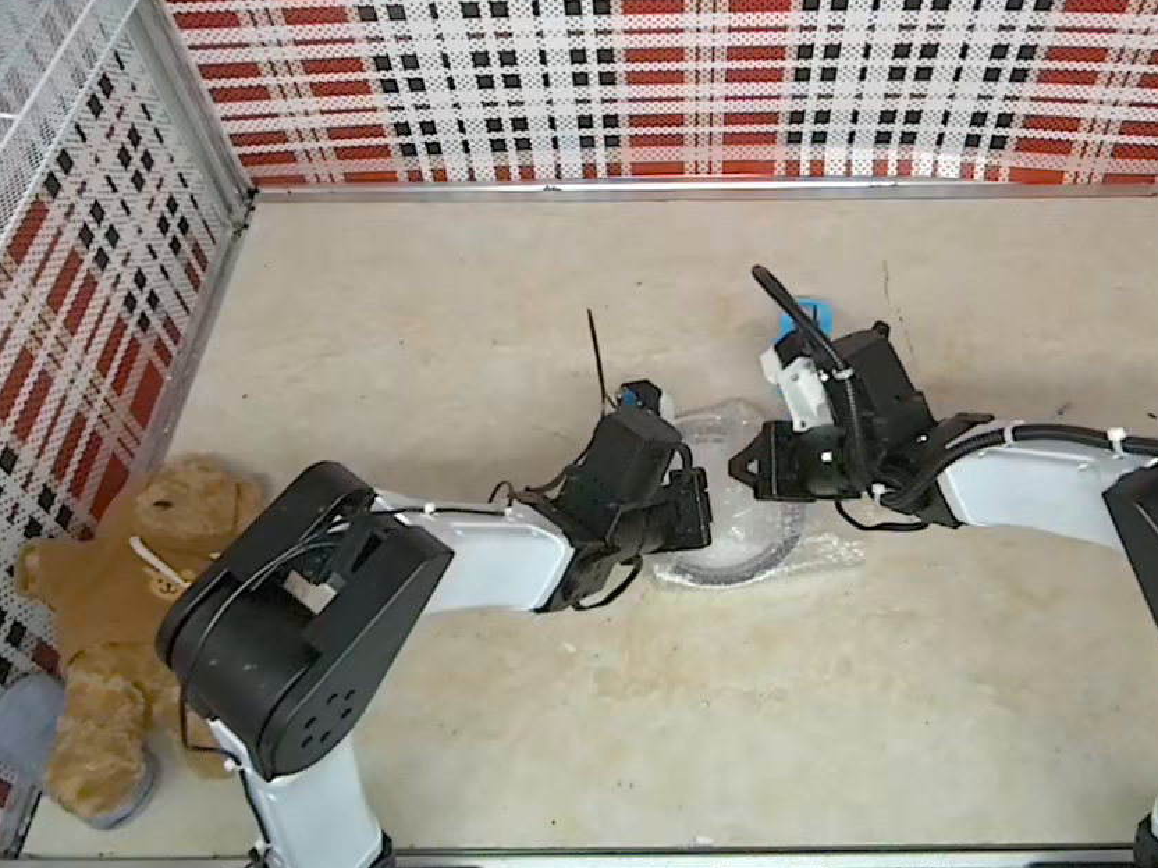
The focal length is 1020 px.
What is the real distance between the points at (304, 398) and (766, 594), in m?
0.51
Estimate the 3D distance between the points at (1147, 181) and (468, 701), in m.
0.99
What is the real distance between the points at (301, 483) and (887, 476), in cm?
40.5
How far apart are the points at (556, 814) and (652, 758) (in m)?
0.09
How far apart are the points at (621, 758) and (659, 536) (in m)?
0.18
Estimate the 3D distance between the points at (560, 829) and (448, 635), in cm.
18.8
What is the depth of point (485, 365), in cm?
108.7
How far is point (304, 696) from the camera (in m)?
0.47
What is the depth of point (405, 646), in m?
0.52
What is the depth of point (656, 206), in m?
1.25
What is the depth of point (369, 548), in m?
0.54
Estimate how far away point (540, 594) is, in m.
0.68
